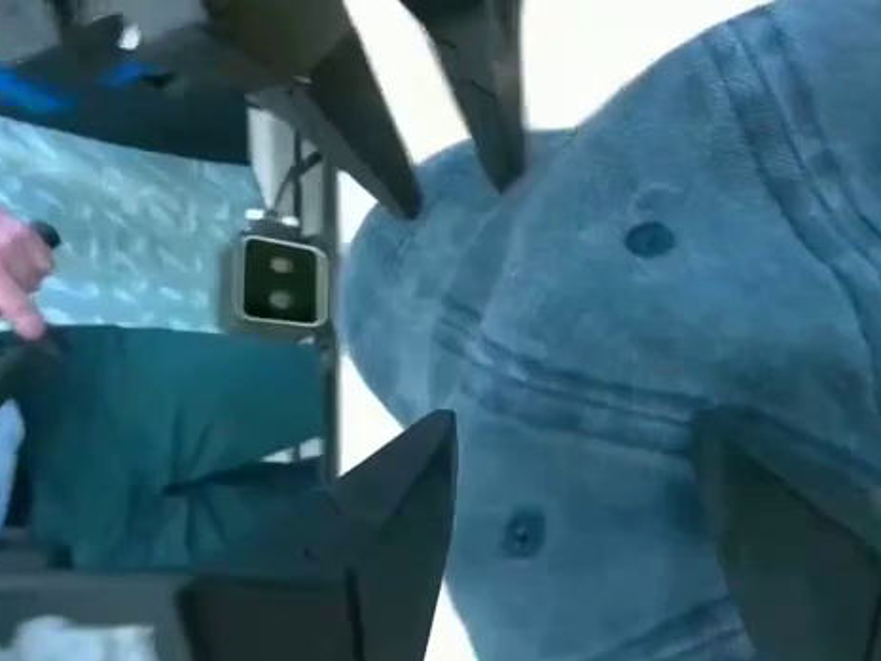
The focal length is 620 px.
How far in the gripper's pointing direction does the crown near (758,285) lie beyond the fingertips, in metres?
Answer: 0.014 m
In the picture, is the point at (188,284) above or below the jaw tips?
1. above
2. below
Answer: 1. above
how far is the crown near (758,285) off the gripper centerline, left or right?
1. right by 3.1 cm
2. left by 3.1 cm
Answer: 1. right by 3.1 cm
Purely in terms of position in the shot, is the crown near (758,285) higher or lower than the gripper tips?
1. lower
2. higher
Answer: 2. higher
